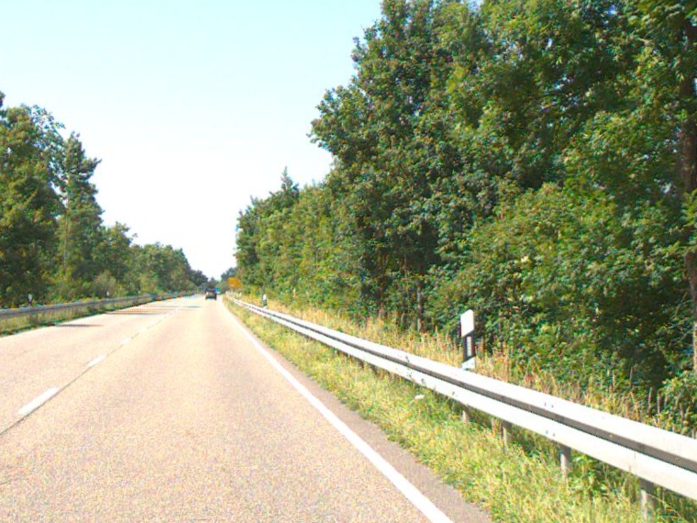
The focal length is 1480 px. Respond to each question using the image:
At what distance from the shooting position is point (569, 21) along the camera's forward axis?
72.7 feet

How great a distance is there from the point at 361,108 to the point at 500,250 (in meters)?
13.2

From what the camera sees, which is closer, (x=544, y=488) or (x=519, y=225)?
(x=544, y=488)

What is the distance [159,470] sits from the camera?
12.8 m

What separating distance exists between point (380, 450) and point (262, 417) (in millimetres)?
3947

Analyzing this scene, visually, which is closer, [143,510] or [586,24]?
[143,510]

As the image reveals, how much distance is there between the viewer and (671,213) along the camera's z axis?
22.6 m

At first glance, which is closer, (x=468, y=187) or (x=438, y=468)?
(x=438, y=468)

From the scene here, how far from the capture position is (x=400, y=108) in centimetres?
4444

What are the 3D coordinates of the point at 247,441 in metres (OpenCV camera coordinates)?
(-1.06, 1.79, 15.34)

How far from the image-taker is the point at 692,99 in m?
22.8

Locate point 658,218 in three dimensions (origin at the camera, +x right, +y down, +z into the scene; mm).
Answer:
(4689, -617, 22934)

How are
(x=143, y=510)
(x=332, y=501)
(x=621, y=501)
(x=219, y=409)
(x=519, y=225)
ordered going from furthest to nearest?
(x=519, y=225) → (x=219, y=409) → (x=332, y=501) → (x=143, y=510) → (x=621, y=501)

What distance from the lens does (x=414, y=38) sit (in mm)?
45072

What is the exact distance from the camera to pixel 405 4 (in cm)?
4511

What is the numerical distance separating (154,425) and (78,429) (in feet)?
3.50

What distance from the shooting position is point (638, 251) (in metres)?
23.1

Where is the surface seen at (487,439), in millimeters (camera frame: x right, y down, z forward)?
(1206, 1486, 13050)

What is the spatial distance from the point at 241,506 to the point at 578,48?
13.0 m

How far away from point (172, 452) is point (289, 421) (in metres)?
3.84

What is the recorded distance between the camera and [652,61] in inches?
846

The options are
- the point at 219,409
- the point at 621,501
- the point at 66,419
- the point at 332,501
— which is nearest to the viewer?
the point at 621,501

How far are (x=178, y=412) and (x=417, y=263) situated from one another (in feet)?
90.7
